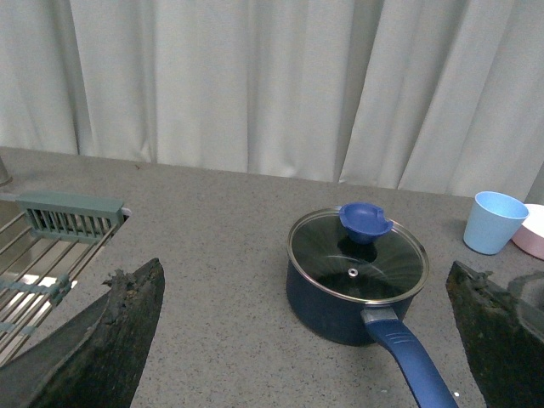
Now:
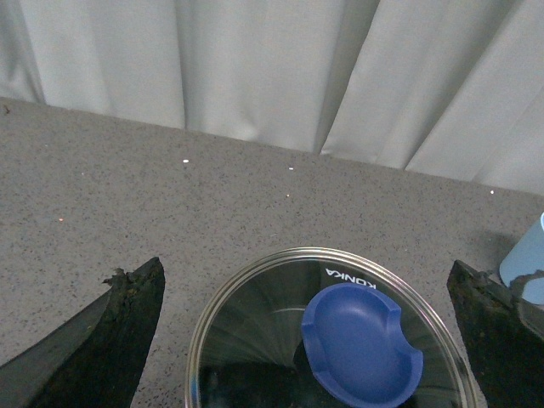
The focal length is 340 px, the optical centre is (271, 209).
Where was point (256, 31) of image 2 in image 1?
[294, 109]
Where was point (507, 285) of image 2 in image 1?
[468, 245]
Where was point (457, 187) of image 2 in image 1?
[434, 197]
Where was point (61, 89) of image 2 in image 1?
[170, 153]
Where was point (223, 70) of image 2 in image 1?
[274, 133]
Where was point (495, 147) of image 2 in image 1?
[453, 167]
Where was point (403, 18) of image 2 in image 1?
[377, 95]
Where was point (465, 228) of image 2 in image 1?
[440, 218]
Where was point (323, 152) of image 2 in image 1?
[340, 181]
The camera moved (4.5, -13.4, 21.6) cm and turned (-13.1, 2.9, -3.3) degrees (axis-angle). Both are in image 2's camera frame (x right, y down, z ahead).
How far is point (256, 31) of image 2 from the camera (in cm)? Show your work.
In image 1: (294, 109)
Lens distortion: small
Without the rotation = (294, 109) rotated by (13.1, -2.9, 3.3) degrees = (287, 18)
Parallax in x = 287 - 256 = 31 px
Pixels from centre = 287 - 271 = 16 px
Depth = (focal length * move right - pixels from centre * move ahead) / parallax = (340 * 4.5 - 16 * 21.6) / 31 = (1530 - 345.6) / 31 = 1184.4 / 31 = 38.2 cm
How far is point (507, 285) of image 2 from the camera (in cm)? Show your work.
In image 1: (468, 245)
Lens distortion: small
Without the rotation = (468, 245) rotated by (13.1, -2.9, 3.3) degrees = (445, 178)
Parallax in y = 178 - 285 = -107 px
Pixels from centre = 178 - 209 = -31 px
Depth = (focal length * move down - pixels from centre * move ahead) / parallax = (340 * (-13.4) - (-31) * 21.6) / (-107) = (-4556 - (-669.6)) / (-107) = -3886.4 / (-107) = 36.3 cm
